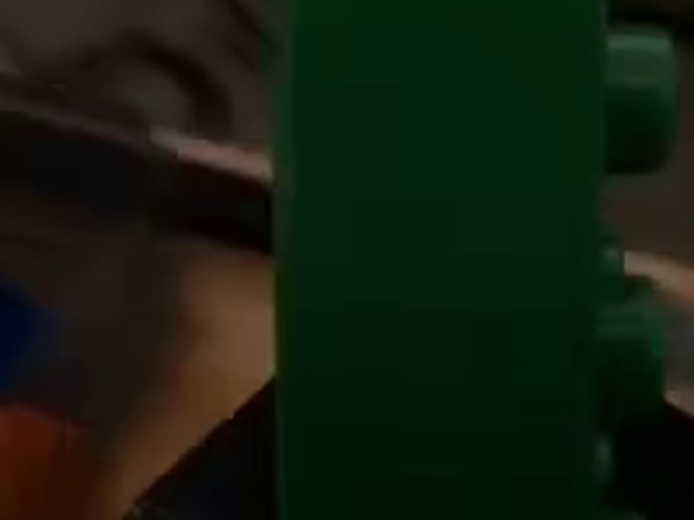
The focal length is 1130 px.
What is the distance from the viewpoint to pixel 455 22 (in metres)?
0.074

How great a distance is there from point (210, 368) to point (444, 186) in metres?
0.307

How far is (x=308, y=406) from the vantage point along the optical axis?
0.250 ft

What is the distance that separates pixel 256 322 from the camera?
38.3cm

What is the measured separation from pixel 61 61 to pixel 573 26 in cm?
175.2

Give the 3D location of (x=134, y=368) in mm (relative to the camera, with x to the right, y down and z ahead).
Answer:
(-70, 36, 378)

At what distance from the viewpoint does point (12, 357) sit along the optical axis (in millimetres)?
357

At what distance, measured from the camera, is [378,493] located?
77 millimetres

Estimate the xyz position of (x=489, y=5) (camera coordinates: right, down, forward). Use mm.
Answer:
(9, -17, 74)

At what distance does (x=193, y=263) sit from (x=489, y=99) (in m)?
0.332

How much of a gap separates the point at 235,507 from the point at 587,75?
37 millimetres

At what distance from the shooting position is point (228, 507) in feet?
0.247

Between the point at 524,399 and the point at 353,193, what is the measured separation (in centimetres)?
1.8

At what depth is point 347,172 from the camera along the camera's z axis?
0.075 meters

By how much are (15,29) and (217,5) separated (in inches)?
13.06

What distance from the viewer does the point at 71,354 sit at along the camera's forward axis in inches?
14.76

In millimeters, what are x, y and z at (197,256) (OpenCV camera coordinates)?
(-53, -1, 401)

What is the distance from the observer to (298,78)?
0.245 feet
